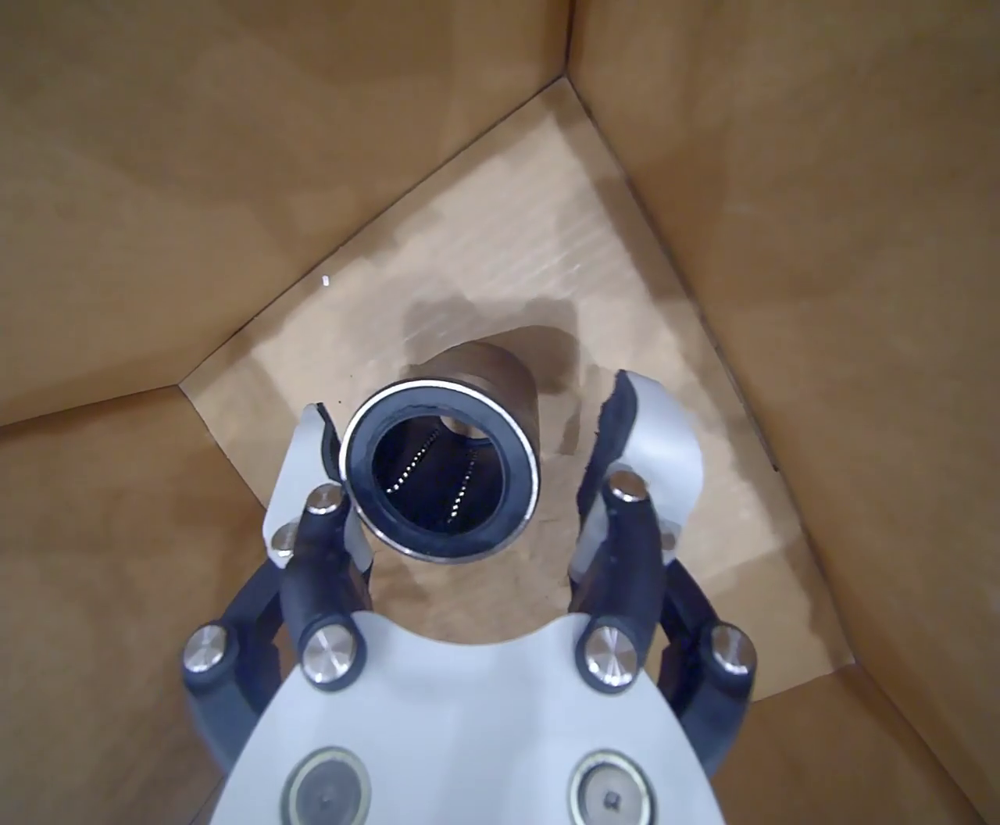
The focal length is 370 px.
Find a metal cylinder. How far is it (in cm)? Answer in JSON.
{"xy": [404, 456], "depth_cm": 11.0}
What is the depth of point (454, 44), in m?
0.082
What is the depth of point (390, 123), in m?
0.097
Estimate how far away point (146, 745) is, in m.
0.102
